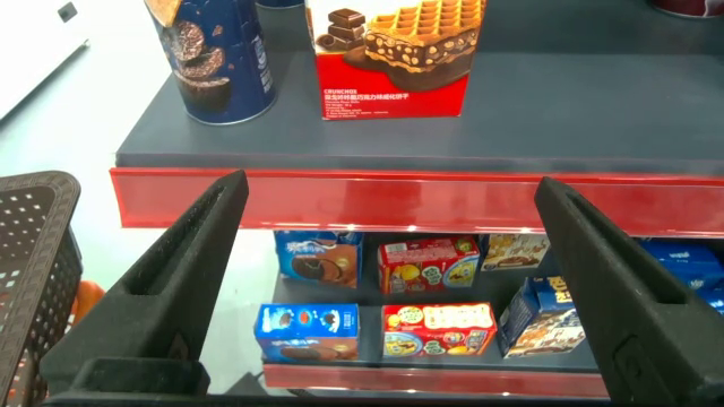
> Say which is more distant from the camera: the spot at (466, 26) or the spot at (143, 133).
the spot at (143, 133)
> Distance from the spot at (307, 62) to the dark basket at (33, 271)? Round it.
25cm
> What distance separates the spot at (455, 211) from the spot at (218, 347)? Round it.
110cm
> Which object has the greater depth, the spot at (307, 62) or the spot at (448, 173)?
the spot at (307, 62)
